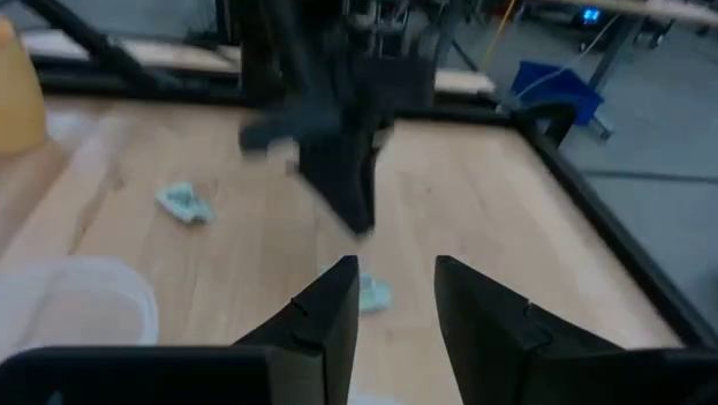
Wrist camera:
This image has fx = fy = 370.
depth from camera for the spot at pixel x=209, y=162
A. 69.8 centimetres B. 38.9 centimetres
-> B
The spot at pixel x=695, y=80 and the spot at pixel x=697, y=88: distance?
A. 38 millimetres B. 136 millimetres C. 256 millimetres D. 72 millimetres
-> C
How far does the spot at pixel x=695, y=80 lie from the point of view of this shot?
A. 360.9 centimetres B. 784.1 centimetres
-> A
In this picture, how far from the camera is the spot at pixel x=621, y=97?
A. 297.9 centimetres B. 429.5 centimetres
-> A
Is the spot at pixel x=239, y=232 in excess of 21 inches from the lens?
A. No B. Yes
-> A
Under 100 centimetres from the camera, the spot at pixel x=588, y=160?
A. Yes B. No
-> B
